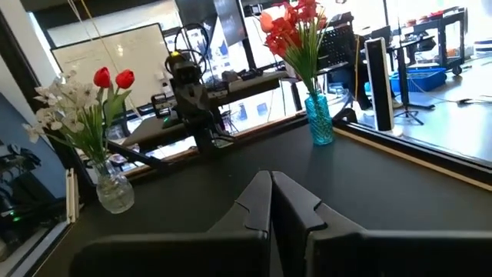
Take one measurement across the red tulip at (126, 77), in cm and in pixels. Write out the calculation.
Real size ≈ 4.5 cm
Opposite edges: (118, 86), (132, 72)
Apparent size = √((132 - 118)² + (86 - 72)²) = 20 px
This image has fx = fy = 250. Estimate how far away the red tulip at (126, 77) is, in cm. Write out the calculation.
Depth = focal length × real size / apparent size = 250 × 4.5 / 20 = 56.2 cm
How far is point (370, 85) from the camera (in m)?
2.250
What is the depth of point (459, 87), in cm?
312.7
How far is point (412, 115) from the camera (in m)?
2.805
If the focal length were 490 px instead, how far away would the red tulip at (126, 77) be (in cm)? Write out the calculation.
Depth = focal length × real size / apparent size = 490 × 4.5 / 20 = 110.2 cm
